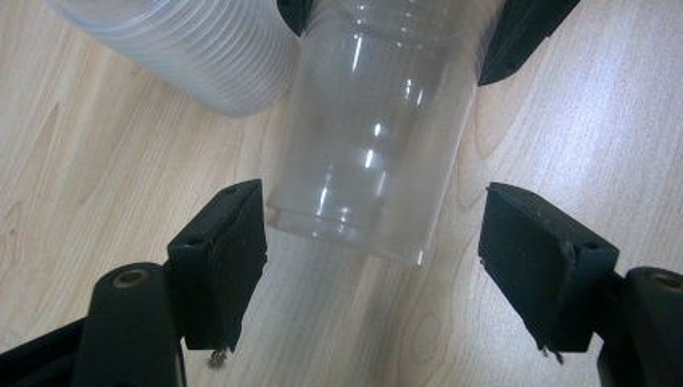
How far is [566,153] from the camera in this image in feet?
0.550

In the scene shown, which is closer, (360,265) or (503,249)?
(503,249)

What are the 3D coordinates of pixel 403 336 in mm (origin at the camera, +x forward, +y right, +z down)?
(174, 31, 71)

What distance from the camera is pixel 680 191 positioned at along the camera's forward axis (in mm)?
156

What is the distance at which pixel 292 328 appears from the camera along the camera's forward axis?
0.186 metres

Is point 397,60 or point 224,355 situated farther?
point 224,355

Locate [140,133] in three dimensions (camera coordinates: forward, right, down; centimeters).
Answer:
(22.4, -12.9, -3.9)

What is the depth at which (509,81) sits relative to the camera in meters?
0.178

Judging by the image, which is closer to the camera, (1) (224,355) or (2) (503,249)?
(2) (503,249)

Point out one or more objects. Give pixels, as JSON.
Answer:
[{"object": "clear cup", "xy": [379, 137]}]

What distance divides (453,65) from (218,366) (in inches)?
7.52

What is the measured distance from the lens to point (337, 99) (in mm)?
95

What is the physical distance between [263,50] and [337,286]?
125 mm

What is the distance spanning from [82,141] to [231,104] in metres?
0.123

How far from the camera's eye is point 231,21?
0.473ft

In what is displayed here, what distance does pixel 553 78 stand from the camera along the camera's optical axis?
173 millimetres

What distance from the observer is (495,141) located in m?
0.175
